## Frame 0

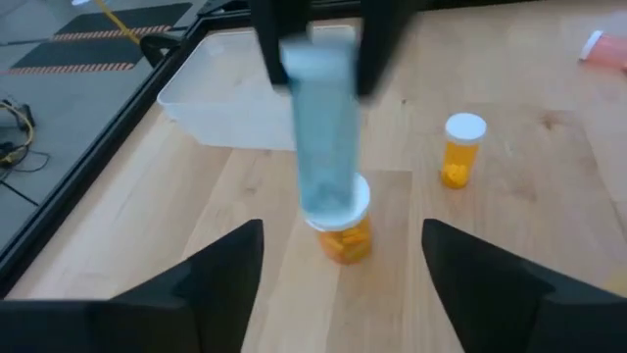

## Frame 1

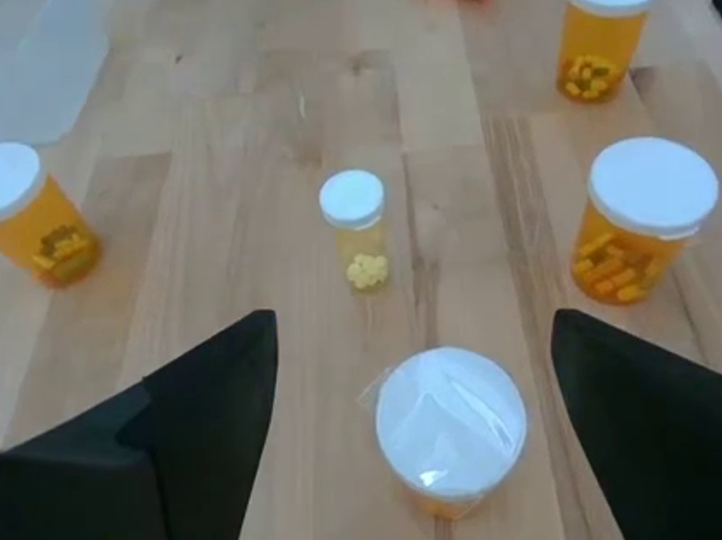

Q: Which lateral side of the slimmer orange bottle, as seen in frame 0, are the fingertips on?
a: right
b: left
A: b
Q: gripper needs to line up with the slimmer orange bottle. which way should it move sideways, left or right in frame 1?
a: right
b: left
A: b
